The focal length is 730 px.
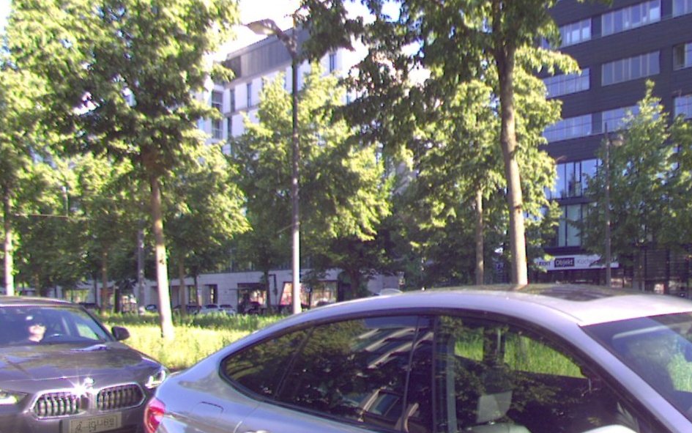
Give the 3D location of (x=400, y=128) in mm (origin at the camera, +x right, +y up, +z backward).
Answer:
(926, 1406, -12288)

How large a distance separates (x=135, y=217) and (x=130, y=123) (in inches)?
938

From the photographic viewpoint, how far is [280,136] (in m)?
34.4

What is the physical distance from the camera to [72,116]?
57.9 feet

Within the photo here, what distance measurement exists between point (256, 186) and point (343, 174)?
3.53 metres

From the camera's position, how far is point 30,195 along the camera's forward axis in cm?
2398

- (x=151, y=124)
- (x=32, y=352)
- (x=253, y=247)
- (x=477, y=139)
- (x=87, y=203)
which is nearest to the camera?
(x=32, y=352)

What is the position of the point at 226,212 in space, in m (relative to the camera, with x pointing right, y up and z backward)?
(-6.12, 0.14, -40.03)

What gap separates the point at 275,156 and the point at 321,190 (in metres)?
2.24

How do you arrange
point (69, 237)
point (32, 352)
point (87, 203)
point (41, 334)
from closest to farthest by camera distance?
point (32, 352) → point (41, 334) → point (87, 203) → point (69, 237)

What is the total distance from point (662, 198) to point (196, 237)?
898 inches

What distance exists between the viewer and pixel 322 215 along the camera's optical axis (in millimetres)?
30816

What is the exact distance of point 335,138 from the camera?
107 feet

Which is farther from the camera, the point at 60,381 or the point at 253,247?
the point at 253,247

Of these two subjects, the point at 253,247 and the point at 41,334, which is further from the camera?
the point at 253,247

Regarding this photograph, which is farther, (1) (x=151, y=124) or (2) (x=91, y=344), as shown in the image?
(1) (x=151, y=124)

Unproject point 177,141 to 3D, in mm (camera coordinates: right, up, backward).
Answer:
(-3614, 1570, -17039)

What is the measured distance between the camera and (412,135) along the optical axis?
38.9 ft

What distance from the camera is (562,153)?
50993mm

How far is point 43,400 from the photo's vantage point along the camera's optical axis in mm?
5994

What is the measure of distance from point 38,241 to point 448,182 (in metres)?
38.4

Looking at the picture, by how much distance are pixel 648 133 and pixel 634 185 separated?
299 centimetres

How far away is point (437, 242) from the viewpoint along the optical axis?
38009 mm
